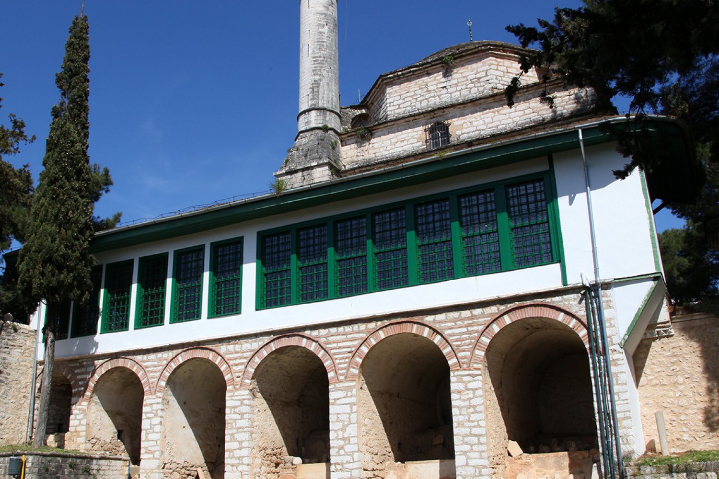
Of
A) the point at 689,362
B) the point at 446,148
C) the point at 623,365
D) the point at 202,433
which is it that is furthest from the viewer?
the point at 446,148

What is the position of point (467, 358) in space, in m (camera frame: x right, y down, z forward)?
(1.86, 2.05, 12.66)

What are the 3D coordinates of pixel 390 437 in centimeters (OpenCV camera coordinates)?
(60, 384, 1424)

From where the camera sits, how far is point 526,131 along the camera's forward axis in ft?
60.6

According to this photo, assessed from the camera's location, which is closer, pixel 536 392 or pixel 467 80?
pixel 536 392

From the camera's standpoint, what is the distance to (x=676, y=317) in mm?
14086

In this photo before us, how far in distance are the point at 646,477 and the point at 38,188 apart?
43.3 ft

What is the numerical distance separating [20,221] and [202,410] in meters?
7.89

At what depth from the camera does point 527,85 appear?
60.6 ft

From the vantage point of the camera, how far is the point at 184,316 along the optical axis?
1584cm

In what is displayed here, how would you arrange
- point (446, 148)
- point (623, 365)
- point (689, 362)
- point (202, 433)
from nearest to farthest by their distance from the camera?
point (623, 365) → point (689, 362) → point (202, 433) → point (446, 148)

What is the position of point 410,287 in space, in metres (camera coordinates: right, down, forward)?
(0.93, 0.89, 13.56)

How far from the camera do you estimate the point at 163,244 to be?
1662cm

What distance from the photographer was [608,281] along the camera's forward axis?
12.0 m

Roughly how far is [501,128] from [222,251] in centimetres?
814

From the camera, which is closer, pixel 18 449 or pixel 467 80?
pixel 18 449

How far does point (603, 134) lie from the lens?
40.6 ft

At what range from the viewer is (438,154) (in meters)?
13.7

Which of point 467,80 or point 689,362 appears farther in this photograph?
point 467,80

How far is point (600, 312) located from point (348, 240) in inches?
200

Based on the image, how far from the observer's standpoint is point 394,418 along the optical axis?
48.0 ft

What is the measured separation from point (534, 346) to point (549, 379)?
6.65 feet

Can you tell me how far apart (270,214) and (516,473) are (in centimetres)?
707
